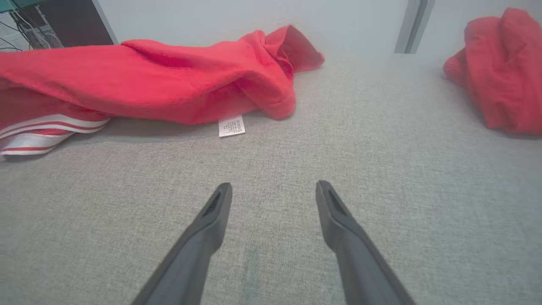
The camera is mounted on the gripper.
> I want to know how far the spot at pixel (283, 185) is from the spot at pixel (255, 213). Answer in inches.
1.2
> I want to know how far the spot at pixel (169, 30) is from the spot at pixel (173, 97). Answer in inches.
28.0
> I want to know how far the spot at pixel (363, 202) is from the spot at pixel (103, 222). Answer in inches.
7.9
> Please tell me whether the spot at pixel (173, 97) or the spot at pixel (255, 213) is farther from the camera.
spot at pixel (173, 97)
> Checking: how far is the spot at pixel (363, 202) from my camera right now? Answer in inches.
6.0
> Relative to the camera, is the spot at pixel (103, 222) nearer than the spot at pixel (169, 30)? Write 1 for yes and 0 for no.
1
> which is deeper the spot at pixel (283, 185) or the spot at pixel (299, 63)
spot at pixel (299, 63)
